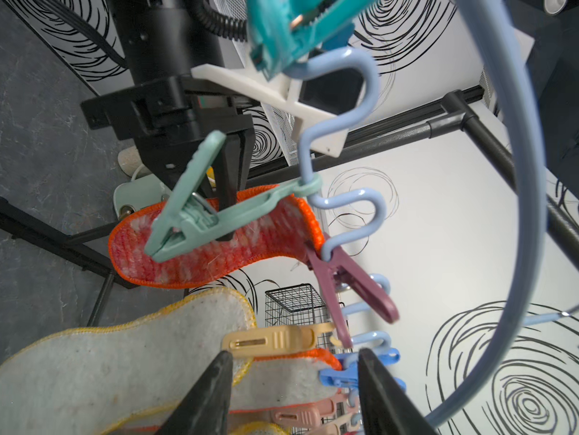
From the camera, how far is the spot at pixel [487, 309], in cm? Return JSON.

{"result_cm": 45.4}

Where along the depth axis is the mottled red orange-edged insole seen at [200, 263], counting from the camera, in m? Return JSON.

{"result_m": 0.212}

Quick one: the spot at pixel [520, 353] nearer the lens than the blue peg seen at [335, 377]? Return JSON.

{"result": false}

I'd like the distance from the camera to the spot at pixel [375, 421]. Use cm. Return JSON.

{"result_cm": 7.7}

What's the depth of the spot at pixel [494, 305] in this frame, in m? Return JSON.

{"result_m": 0.453}

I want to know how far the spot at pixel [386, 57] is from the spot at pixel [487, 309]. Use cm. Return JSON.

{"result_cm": 58.7}

